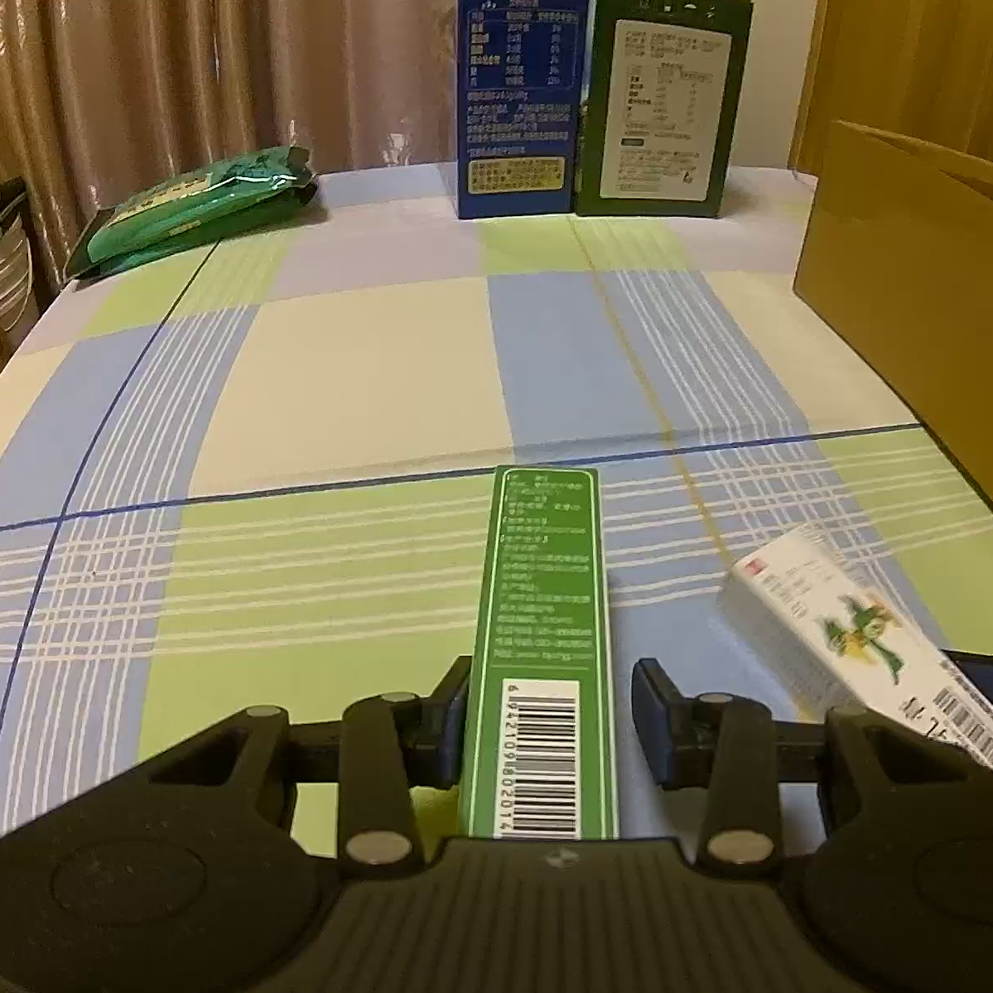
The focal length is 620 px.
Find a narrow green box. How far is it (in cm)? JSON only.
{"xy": [540, 759], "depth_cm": 11.1}
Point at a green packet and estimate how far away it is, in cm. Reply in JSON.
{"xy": [223, 187], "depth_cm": 38.5}
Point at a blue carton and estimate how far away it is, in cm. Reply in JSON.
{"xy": [522, 45], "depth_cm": 34.0}
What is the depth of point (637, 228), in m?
0.44
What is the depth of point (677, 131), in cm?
40.6
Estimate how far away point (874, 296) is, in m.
0.31
